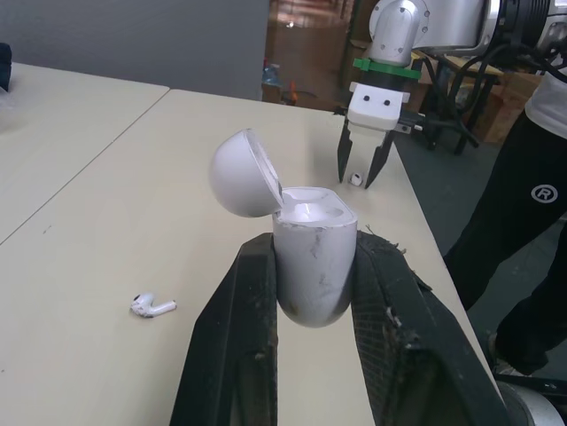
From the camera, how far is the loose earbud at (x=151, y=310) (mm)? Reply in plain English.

In camera coordinates, the loose earbud at (x=151, y=310) has a depth of 241 millimetres.

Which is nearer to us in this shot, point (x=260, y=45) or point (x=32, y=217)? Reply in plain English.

Depth-wise, of point (x=260, y=45) and point (x=32, y=217), the nearer is point (x=32, y=217).

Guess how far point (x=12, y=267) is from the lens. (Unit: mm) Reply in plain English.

Point (x=12, y=267) has a depth from the camera of 261 millimetres.

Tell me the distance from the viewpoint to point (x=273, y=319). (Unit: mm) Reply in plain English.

From where the picture was taken, point (x=273, y=319) is about 65 millimetres away.

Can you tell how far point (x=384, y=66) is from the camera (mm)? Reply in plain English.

The z-distance from the camera to point (x=384, y=66) is 342 millimetres.

